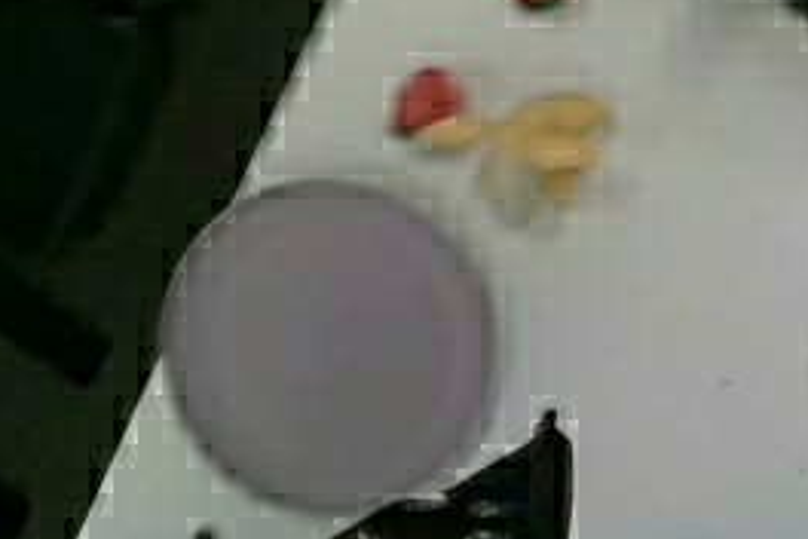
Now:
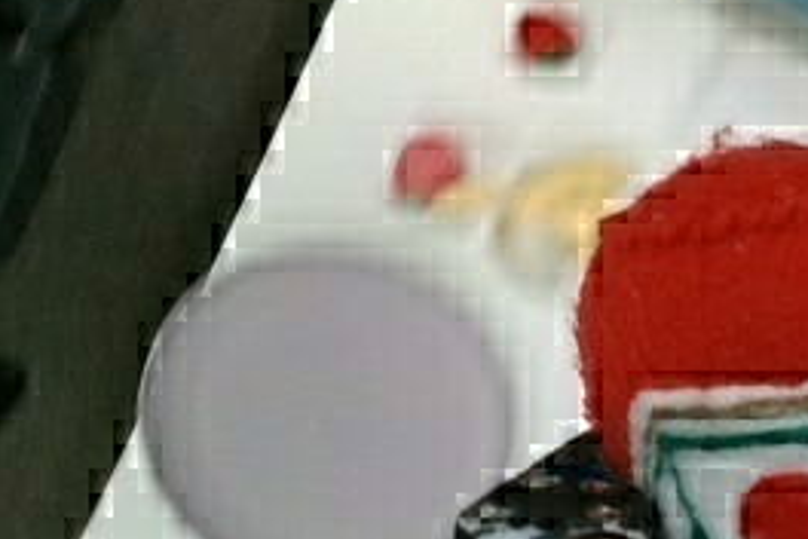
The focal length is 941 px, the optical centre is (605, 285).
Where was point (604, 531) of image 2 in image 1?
on the gripper
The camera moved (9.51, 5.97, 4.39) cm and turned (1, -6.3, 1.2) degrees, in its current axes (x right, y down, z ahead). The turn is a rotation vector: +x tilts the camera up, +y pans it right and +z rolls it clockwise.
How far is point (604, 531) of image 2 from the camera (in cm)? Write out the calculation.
Same point in image 1: it moves with the camera, so can't triangulate
Depth by eye ≈ 11.4 cm
